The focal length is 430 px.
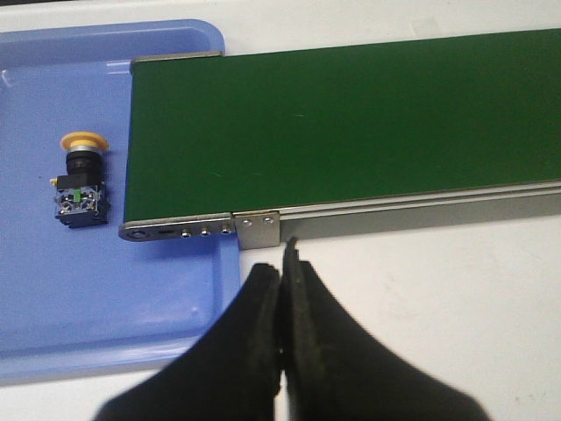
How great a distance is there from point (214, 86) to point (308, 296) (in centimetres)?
29.0

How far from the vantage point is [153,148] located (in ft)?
1.078

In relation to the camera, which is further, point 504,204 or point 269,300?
point 504,204

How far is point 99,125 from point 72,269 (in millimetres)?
143

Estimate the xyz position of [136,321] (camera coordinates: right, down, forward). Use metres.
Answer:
(-0.111, 0.100, 0.333)

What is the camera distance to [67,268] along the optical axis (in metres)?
0.352

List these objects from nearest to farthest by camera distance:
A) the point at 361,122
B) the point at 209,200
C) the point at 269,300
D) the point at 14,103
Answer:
the point at 269,300 → the point at 209,200 → the point at 361,122 → the point at 14,103

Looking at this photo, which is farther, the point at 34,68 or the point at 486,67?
the point at 34,68

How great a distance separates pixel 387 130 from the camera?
1.099 ft

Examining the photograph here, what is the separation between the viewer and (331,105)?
34.6 centimetres

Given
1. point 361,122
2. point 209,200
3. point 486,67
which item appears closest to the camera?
point 209,200

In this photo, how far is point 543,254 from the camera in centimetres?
35.9

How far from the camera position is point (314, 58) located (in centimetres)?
36.9

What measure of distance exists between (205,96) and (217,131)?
0.119 feet

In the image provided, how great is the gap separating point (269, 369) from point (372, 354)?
2.4 cm

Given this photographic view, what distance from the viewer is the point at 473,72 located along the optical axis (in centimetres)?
36.0

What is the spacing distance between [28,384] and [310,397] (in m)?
0.322

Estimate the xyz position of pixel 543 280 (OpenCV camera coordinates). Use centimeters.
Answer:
(21.1, 7.2, 34.9)

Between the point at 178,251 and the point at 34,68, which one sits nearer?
the point at 178,251

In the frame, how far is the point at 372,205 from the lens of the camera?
31.4 centimetres

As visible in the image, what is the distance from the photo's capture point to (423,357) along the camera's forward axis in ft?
1.060

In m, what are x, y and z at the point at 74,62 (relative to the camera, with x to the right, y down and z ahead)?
(-0.214, -0.133, 0.448)

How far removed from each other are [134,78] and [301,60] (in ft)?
0.461
